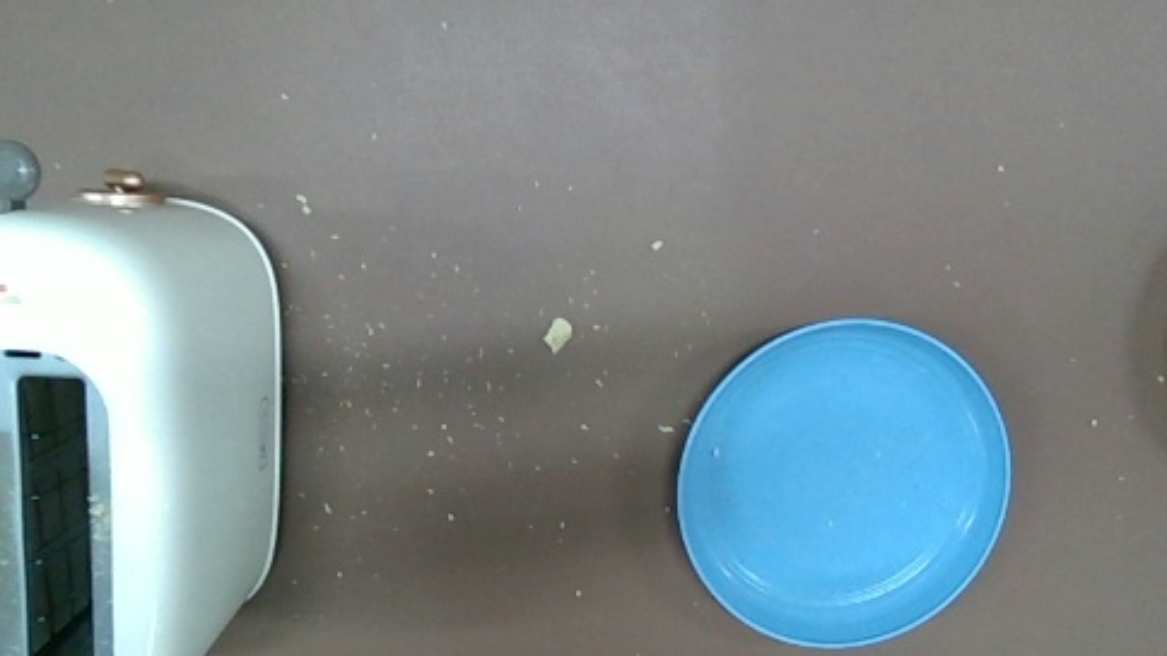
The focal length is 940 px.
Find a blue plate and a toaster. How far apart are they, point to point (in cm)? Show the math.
Blue plate: at (847, 457), depth ≈ 55.6 cm
Toaster: at (107, 319), depth ≈ 35.3 cm
Gap across the image ≈ 33.8 cm
Depth gap = 55.6 - 35.3 = 20.3 cm
Total distance = √(gap across the image² + depth gap²) = √(33.8² + 20.3²) = 39.4 cm
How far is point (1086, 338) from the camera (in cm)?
56.5
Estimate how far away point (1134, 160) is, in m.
0.550
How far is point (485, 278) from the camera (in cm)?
52.4
